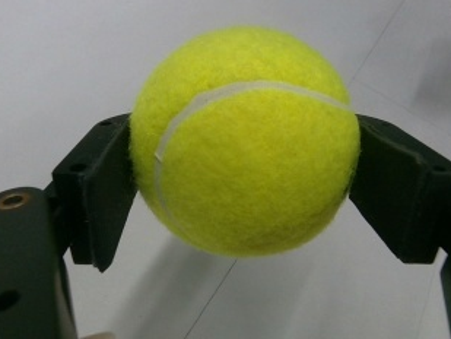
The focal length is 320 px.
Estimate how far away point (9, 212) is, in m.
0.069
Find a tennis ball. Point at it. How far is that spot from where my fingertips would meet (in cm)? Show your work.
Where the fingertips would meet: at (234, 149), depth ≈ 10.8 cm
Tennis ball: at (244, 145), depth ≈ 7.6 cm
Forward = object depth - fingertip depth = 7.6 - 10.8 = -3.2 cm
Right of the fingertips ≈ 0.1 cm
Down from the fingertips ≈ 0.0 cm
Distance = sqrt(forward^2 + right^2 + down^2) = sqrt((-3.2)^2 + 0.1^2 + 0.0^2) = 3.2 cm
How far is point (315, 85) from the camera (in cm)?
8.2
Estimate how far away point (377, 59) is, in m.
0.260
